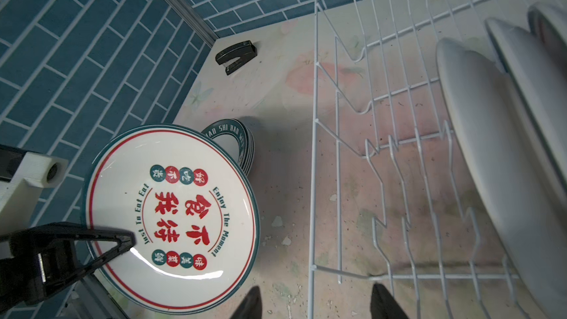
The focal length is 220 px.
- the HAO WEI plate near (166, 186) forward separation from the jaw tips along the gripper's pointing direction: 15 cm
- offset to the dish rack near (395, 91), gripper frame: Right: 13 cm / up: 3 cm / forward: 30 cm
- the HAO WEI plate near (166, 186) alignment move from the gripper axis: Left: 16 cm / down: 4 cm
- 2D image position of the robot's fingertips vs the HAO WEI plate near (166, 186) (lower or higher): Lower
